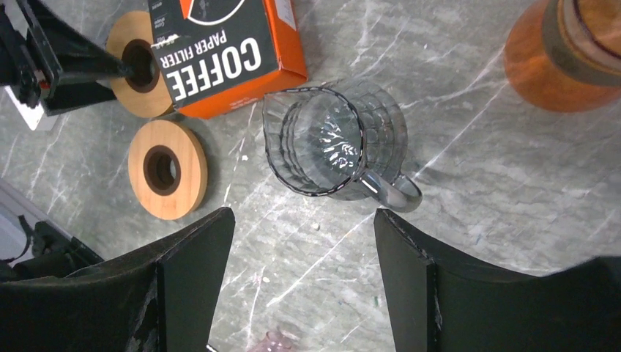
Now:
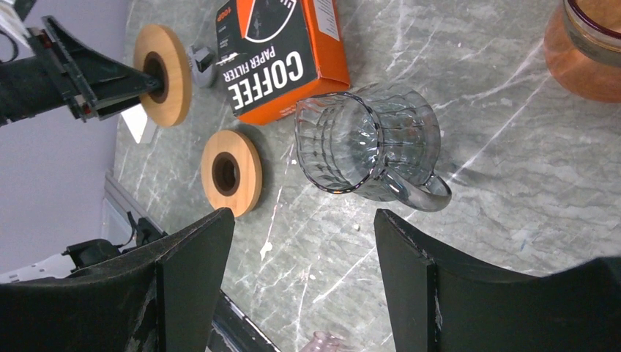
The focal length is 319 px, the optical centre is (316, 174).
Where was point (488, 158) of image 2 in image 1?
[450, 158]
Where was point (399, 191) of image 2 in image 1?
[378, 191]
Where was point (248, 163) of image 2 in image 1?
[191, 158]
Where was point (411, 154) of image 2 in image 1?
[384, 154]
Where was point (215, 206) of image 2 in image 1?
[148, 206]
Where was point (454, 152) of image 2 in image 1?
[417, 152]
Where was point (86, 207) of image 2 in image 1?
out of view
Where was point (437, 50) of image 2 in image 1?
[403, 49]
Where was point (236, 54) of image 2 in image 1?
[176, 37]
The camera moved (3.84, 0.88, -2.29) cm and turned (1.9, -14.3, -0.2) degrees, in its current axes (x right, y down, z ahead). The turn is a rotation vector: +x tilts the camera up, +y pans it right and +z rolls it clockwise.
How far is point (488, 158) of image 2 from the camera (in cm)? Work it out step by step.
Match in image 1: (450, 158)
Lens distortion: small
Without the rotation = (450, 158) rotated by (-1.9, 14.3, 0.2) degrees = (557, 168)
Parallax in x = 557 - 488 = 69 px
Pixels from centre = 557 - 316 = 241 px
Depth = (focal length * move right - pixels from centre * move ahead) / parallax = (319 * 3.84 - 241 * (-2.29)) / 69 = (1224.96 - (-551.89)) / 69 = 1776.85 / 69 = 25.8 cm
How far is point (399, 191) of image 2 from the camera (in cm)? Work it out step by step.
Match in image 1: (378, 191)
Lens distortion: small
Without the rotation = (378, 191) rotated by (-1.9, 14.3, 0.2) degrees = (467, 204)
Parallax in x = 467 - 399 = 68 px
Pixels from centre = 467 - 316 = 151 px
Depth = (focal length * move right - pixels from centre * move ahead) / parallax = (319 * 3.84 - 151 * (-2.29)) / 68 = (1224.96 - (-345.79)) / 68 = 1570.75 / 68 = 23.1 cm
